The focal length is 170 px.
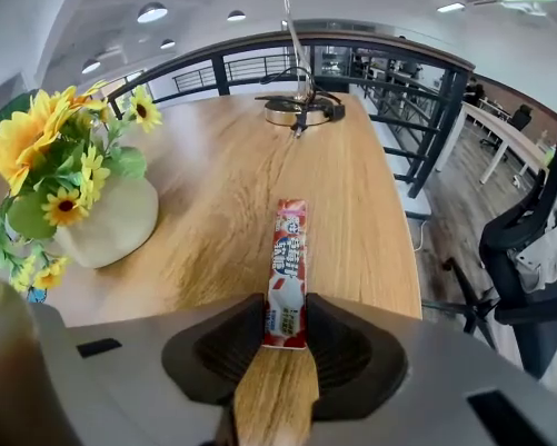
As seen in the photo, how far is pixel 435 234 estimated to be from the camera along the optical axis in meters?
0.94

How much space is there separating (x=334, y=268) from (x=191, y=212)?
5.93 inches

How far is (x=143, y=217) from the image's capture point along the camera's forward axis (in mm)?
144

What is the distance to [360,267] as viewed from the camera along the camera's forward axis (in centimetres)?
12.0

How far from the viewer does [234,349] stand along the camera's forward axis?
0.08 metres

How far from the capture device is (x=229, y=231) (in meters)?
0.15

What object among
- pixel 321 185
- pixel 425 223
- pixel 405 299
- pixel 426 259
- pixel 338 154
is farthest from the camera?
pixel 425 223

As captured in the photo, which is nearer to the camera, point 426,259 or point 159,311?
point 159,311

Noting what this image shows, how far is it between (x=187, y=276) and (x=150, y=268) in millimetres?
43

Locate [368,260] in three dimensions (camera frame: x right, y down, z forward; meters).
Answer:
(0.070, 0.030, 0.122)

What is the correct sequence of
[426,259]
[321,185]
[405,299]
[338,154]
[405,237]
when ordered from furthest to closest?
[426,259] → [338,154] → [321,185] → [405,237] → [405,299]

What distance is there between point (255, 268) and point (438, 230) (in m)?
1.46

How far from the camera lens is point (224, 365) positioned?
0.07 metres

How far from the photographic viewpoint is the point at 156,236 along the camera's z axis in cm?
15.6

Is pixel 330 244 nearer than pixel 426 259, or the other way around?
pixel 330 244

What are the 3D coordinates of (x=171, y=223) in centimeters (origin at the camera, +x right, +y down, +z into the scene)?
(-11.4, 0.1, 16.5)

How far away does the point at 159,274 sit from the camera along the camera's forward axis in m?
0.13

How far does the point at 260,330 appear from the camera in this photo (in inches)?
4.24

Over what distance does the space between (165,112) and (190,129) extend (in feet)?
1.26

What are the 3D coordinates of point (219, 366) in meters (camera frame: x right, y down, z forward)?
(-0.029, 0.069, 0.066)

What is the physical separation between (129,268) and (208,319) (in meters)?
0.13

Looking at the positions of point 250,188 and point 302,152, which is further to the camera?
point 302,152

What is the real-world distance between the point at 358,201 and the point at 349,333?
0.13 metres
